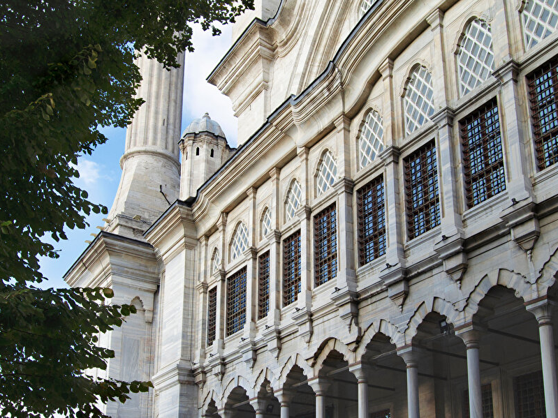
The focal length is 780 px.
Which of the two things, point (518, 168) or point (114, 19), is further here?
point (518, 168)

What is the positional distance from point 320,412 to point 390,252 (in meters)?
4.38

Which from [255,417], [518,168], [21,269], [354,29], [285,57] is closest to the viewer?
[21,269]

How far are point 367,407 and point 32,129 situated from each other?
10114 mm

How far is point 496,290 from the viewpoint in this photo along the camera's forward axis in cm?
1367

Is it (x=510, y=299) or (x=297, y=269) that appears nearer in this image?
(x=510, y=299)

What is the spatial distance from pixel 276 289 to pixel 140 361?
8.81m

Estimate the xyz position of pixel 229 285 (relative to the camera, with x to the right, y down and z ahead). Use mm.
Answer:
(-1519, 2355, 23809)

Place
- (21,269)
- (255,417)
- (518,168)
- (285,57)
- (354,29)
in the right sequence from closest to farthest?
(21,269) < (518,168) < (354,29) < (255,417) < (285,57)

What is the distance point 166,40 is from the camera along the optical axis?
40.6ft

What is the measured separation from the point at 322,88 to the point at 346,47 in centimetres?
131

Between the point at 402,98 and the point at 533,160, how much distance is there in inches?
182

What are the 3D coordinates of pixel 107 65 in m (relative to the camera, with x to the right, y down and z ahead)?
(-2.37, -1.98, 10.77)

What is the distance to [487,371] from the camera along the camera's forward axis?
16997 millimetres

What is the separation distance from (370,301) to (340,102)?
5207 millimetres

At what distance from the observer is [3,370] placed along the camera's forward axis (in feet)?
30.3

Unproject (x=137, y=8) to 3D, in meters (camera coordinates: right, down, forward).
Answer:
(-2.04, -2.90, 11.27)

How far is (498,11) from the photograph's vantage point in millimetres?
14882

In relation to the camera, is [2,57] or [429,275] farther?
[429,275]

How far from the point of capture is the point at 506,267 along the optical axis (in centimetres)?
1335

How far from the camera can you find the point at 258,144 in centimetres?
2222

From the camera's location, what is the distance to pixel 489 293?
13.7 m

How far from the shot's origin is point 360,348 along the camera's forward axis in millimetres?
16831
